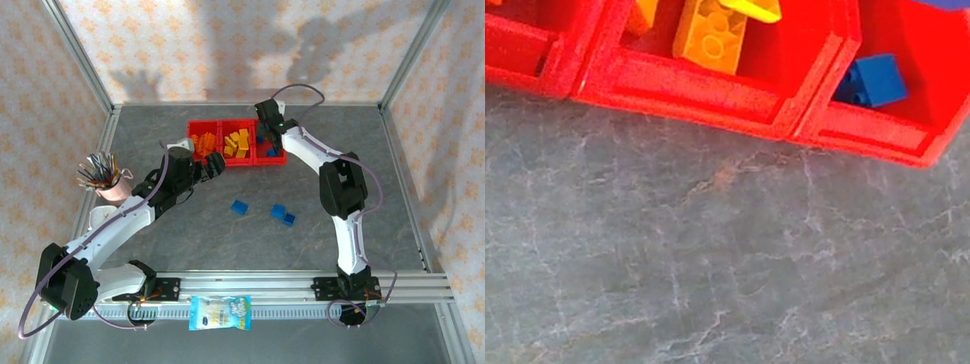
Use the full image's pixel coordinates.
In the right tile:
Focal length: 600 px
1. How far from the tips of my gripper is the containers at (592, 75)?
18.0 centimeters.
